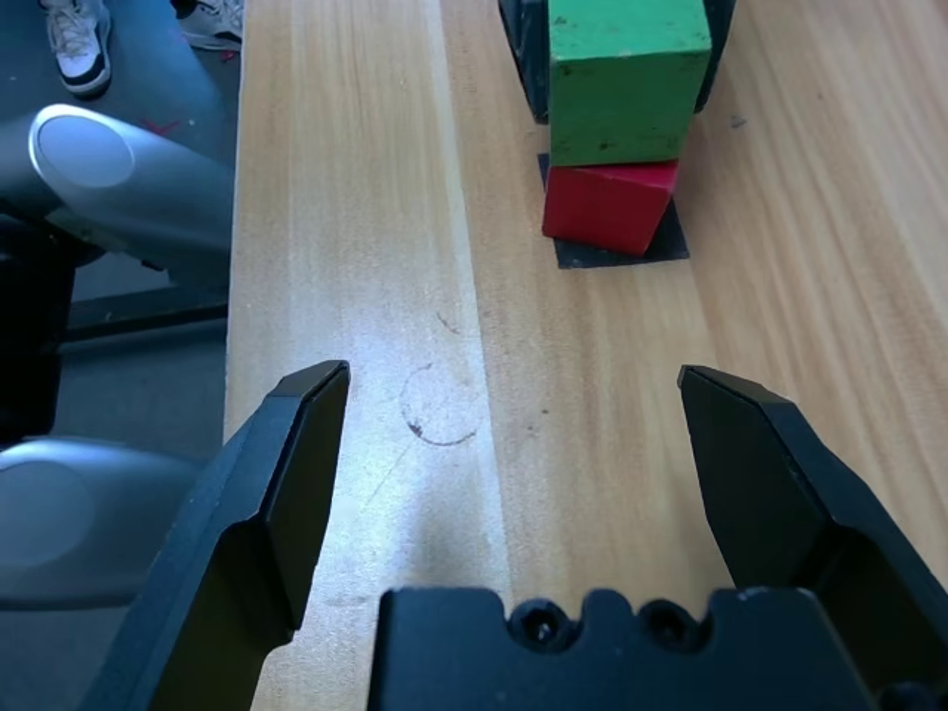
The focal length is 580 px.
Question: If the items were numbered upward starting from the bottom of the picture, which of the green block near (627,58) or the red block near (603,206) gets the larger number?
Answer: the green block

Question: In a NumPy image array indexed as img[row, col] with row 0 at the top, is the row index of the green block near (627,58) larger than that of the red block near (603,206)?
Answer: no

